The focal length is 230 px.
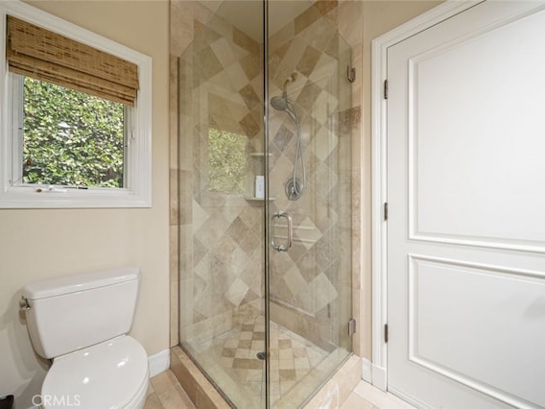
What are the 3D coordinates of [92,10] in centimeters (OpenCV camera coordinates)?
(-104, -112, 134)

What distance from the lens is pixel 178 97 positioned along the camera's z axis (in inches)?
66.4

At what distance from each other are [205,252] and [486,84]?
6.07 feet

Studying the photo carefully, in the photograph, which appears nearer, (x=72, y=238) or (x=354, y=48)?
(x=72, y=238)

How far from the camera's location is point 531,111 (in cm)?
103

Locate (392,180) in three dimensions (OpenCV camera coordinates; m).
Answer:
(0.74, -0.15, 1.44)

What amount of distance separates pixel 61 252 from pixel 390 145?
6.46 ft

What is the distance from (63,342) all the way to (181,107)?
59.3 inches

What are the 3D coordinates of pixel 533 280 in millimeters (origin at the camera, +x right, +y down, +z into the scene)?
(1151, 336, 1036)

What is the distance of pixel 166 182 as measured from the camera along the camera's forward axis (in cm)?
165

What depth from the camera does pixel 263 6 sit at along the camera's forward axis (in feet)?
4.36

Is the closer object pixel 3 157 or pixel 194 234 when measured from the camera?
pixel 3 157

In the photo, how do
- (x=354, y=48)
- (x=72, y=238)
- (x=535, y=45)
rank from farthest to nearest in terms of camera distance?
(x=354, y=48)
(x=72, y=238)
(x=535, y=45)

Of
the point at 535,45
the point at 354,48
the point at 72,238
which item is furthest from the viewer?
the point at 354,48

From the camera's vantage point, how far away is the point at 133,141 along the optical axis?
152cm

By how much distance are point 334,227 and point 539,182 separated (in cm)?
97

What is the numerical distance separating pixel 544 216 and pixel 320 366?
1.36 meters

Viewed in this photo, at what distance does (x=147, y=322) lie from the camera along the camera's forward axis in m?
1.56

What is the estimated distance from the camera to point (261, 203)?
58.0 inches

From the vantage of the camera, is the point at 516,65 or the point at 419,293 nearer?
the point at 516,65

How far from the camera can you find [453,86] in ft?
4.01

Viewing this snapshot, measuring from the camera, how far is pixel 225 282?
5.81 ft

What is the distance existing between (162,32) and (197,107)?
0.58 meters
